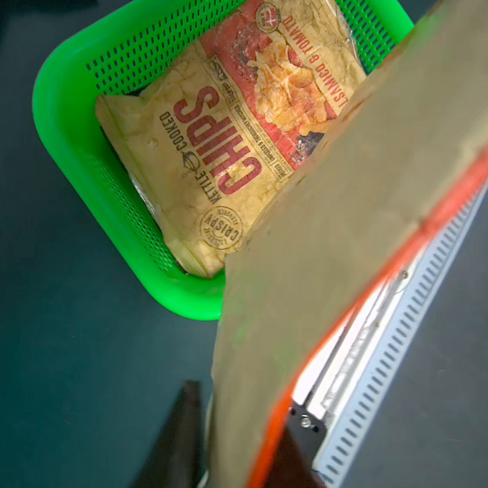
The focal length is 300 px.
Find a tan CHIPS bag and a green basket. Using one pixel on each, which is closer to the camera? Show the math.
Tan CHIPS bag: pixel (218, 132), depth ~ 31.1 cm
Green basket: pixel (121, 52), depth ~ 27.3 cm
Depths: 27.3 < 31.1
Closer to the camera: green basket
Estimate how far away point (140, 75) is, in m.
0.31
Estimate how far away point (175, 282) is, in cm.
25.7
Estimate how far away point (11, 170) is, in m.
0.32
